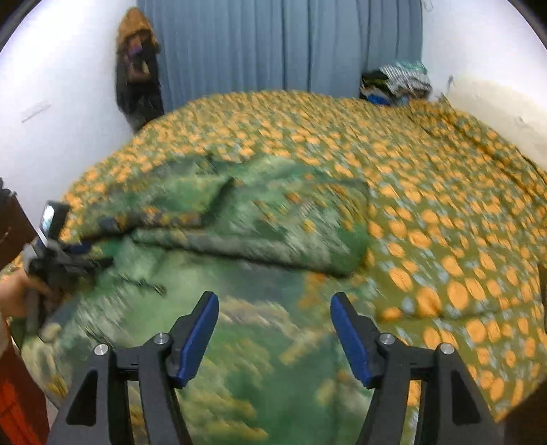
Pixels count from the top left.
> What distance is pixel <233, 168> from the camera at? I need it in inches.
18.8 in.
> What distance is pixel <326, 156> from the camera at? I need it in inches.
23.9 in.
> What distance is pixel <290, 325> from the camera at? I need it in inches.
7.9 in.
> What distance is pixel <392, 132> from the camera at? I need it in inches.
33.6 in.
